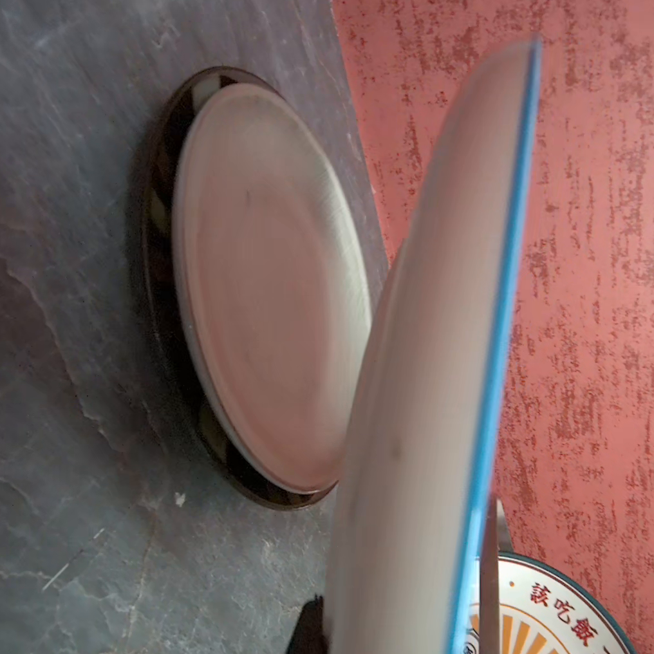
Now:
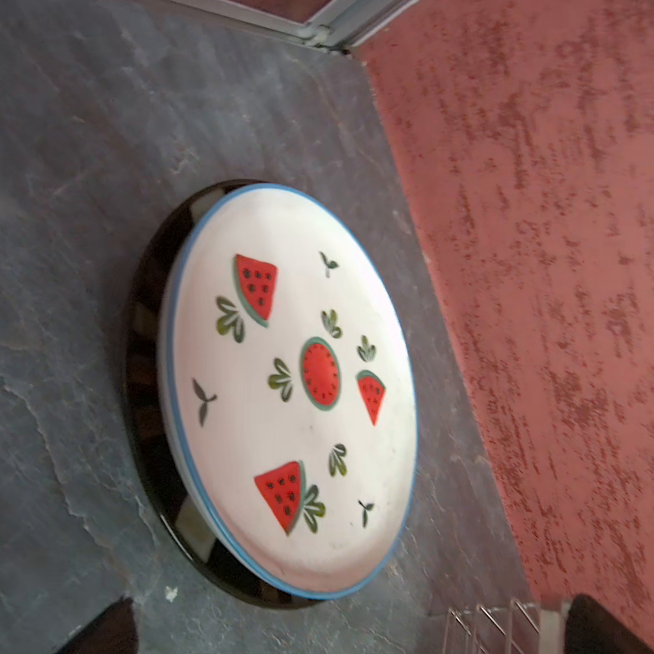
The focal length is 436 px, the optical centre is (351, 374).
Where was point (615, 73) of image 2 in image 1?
[563, 24]
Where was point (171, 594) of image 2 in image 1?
[180, 500]
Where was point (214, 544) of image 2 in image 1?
[228, 447]
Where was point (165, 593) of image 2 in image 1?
[175, 498]
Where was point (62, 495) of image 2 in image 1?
[76, 396]
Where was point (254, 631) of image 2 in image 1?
[248, 534]
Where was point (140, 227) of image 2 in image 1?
[128, 105]
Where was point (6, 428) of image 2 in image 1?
[13, 318]
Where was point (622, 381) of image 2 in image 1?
[536, 318]
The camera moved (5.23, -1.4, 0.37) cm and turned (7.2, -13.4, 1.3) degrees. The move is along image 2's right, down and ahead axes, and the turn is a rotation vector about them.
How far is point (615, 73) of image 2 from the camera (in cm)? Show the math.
Match in image 1: (563, 24)
Lens distortion: small, but non-square pixels can throw off triangulation
Depth: about 37.3 cm
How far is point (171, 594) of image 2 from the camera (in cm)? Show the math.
Match in image 1: (180, 500)
Lens distortion: small, but non-square pixels can throw off triangulation
Depth: about 19.5 cm
